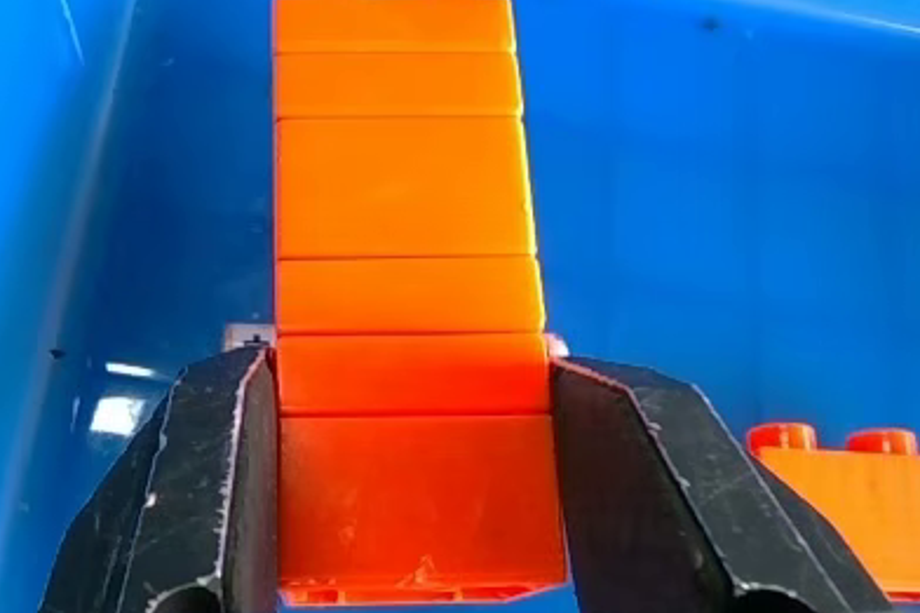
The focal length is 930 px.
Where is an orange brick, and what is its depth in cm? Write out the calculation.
Position in the image: (390, 294)
Opposite edges: (277, 296), (540, 294)
Apparent size = √((540 − 277)² + (296 − 294)²) = 263 px
Physical size ≈ 3.0 cm
Depth = focal length × physical size / apparent size = 930 × 3.0 / 263 = 10.6 cm
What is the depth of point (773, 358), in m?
0.137
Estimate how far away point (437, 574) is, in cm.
9.6
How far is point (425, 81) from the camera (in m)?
0.115
